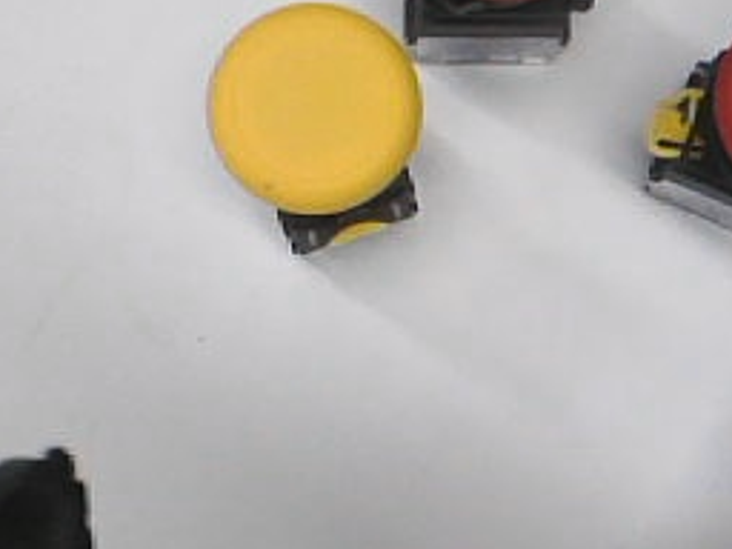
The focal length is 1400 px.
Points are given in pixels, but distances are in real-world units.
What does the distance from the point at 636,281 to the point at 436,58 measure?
2.71 inches

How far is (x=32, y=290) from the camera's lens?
1.058 feet

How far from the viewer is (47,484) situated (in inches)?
4.56

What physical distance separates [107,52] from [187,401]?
82mm

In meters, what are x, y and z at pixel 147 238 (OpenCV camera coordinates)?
(-0.049, -0.008, 0.323)

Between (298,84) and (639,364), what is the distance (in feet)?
0.374

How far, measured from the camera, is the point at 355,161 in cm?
24.7

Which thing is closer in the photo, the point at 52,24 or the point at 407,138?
the point at 407,138

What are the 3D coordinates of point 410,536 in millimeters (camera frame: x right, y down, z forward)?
(10, 58, 315)

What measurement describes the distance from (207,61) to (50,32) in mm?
36

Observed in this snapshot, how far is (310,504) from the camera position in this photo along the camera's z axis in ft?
1.037

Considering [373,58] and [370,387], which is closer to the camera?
[373,58]

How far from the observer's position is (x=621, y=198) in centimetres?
32.1

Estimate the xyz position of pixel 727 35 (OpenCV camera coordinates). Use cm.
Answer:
(8.5, -5.6, 32.3)

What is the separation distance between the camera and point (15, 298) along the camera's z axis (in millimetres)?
322

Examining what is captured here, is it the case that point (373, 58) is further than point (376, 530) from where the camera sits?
No

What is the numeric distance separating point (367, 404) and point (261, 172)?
0.087 m

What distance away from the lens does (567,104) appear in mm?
323

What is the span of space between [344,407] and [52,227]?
3.05 inches

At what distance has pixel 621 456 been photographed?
314mm

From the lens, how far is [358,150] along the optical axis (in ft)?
0.811
